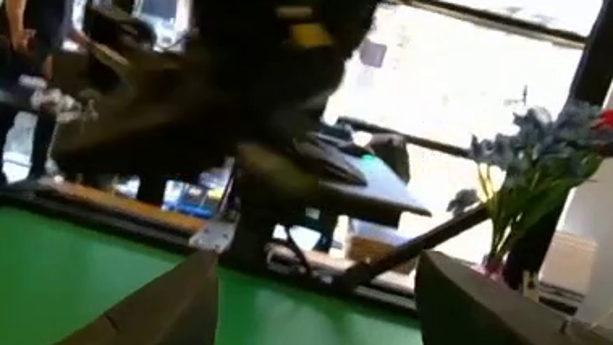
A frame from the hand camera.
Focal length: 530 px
Looking at the red tulip @ (610, 120) and the spot at (346, 115), the one further back is the spot at (346, 115).
The direct distance between the red tulip @ (610, 120) and the spot at (60, 295) works out to 61.5 centimetres.
Out of the spot at (568, 326) and the spot at (419, 274), closest to the camera is the spot at (568, 326).
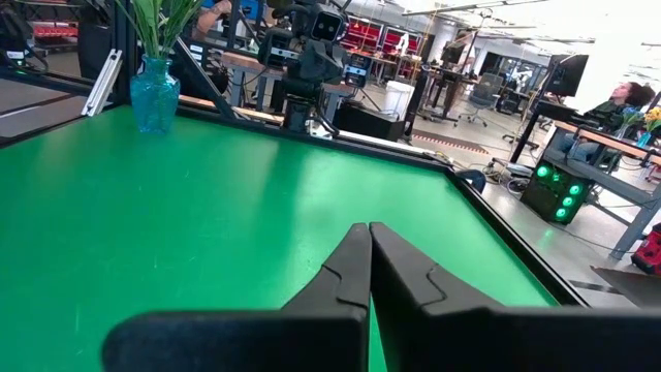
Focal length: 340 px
Looking at the spot at (105, 186) and the spot at (496, 33), the one further back is the spot at (496, 33).
The direct distance between the spot at (56, 354) and the spot at (496, 33) works out to 527.2 centimetres.
Out of the spot at (118, 28) and the spot at (417, 292), closest to the camera is the spot at (417, 292).
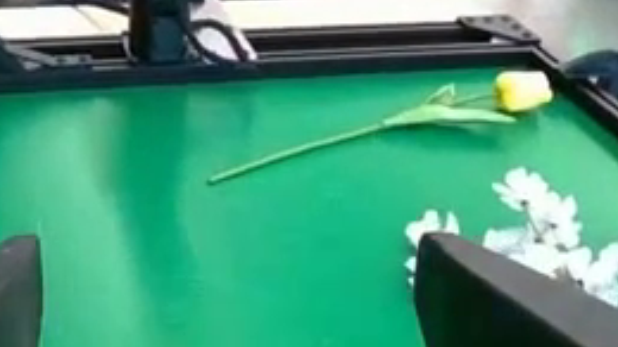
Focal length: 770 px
Looking at the spot at (360, 333) and the spot at (590, 115), the one further back is the spot at (590, 115).
The direct distance between the spot at (360, 333) and the spot at (250, 265) works out to 8.3 centimetres.
Out of the spot at (526, 336) and the spot at (250, 265), closest to the camera is the spot at (526, 336).
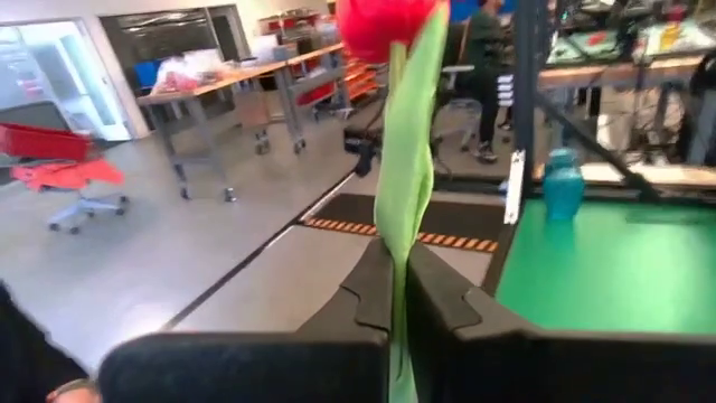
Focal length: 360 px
Looking at the spot at (317, 148) and the red tulip @ (385, 26), the one further back is the spot at (317, 148).
The direct distance between the red tulip @ (385, 26) and the spot at (605, 235) works out to 69.0 centimetres.
Out of the spot at (605, 235) and the spot at (37, 71), closest to the camera is the spot at (605, 235).
